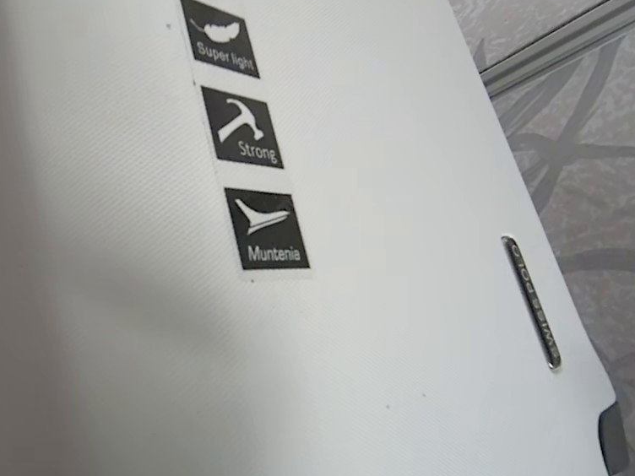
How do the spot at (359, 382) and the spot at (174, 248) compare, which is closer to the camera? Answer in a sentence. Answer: In the depth comparison of the spot at (359, 382) and the spot at (174, 248), the closer one is the spot at (174, 248).
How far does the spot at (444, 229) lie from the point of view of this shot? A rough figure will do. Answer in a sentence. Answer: The depth of the spot at (444, 229) is 24 centimetres.
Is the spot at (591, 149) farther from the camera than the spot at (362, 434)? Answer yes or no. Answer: yes
